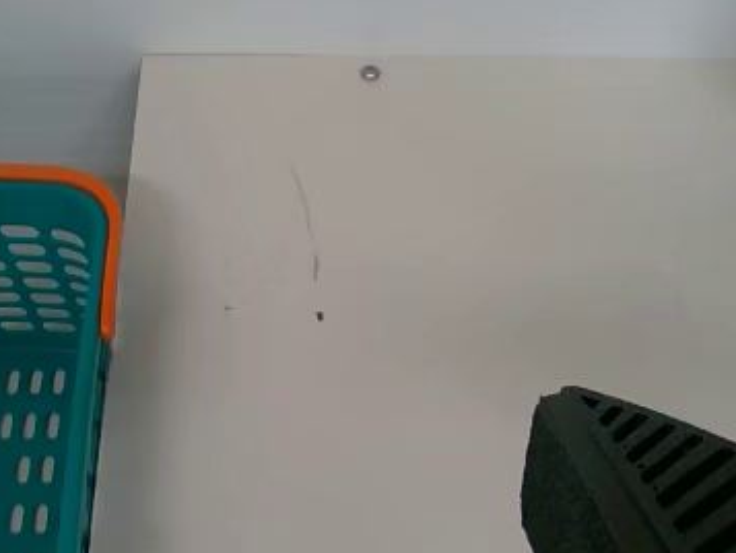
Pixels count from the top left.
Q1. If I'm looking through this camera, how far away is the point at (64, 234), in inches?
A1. About 20.2 in

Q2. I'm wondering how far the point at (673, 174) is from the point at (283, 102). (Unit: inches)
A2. About 10.9 in

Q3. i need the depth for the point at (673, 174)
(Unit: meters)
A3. About 0.584 m

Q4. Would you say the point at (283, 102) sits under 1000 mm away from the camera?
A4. Yes

